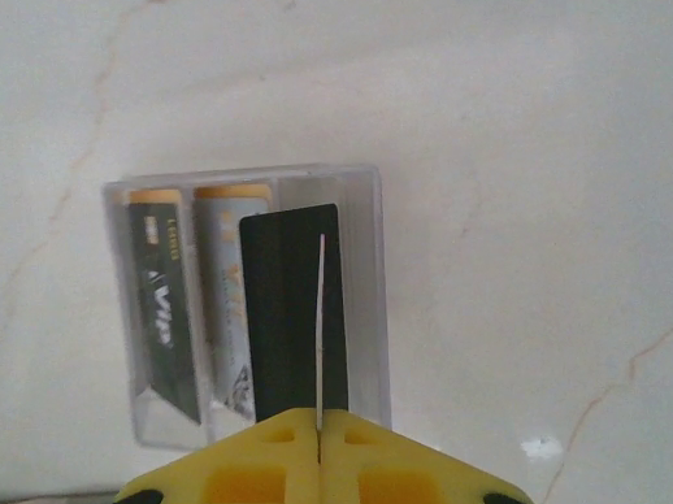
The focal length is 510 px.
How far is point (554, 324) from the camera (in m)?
0.219
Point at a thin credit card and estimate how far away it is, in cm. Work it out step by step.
Location: (153, 208)
Endpoints: (153, 190), (171, 404)
Size in the image = sqrt((171 - 153)^2 + (404 - 190)^2) = 215 px
Actual size: about 9.0 cm
Depth = focal length * actual size / size in the image = 510 * 9.0 / 215 = 21.3 cm
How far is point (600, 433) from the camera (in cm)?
22.4
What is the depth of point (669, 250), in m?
0.209
